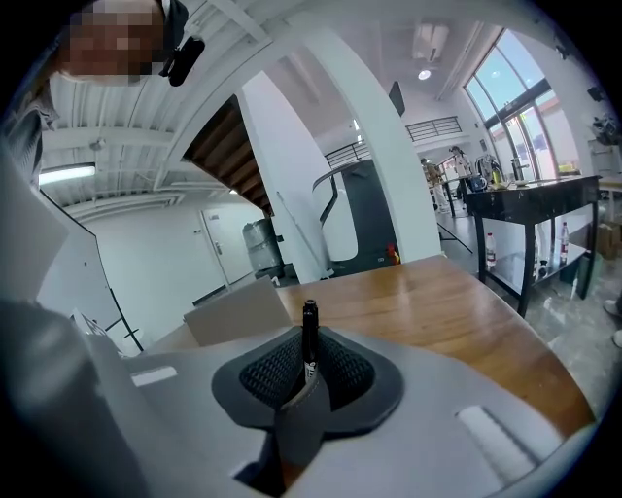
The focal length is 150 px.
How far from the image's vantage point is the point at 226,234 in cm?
342.8

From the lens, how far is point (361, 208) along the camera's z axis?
3.595ft

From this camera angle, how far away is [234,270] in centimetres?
344.6

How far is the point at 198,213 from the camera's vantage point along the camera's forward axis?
112.44 inches

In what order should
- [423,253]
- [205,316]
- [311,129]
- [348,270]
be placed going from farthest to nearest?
1. [311,129]
2. [348,270]
3. [423,253]
4. [205,316]

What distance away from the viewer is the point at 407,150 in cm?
54.6

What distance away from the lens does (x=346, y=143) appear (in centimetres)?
409.1

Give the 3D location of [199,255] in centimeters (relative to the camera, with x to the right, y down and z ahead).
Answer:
(-245.3, 10.1, 277.1)

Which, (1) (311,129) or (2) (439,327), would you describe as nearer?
(2) (439,327)

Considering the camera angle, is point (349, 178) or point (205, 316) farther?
point (349, 178)

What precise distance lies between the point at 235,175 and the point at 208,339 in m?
2.777

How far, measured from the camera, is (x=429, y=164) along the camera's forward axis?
307.2 cm

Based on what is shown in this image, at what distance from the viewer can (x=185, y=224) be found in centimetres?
256.4

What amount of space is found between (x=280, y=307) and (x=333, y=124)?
5313 mm

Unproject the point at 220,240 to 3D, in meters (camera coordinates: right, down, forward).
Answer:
(-2.230, -0.243, 3.246)

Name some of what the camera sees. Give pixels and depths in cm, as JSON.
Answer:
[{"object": "holder", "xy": [239, 309], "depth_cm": 11.2}, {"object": "black pen", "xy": [309, 327], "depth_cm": 10.0}]

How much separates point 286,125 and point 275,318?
2.228 metres

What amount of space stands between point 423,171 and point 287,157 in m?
1.286
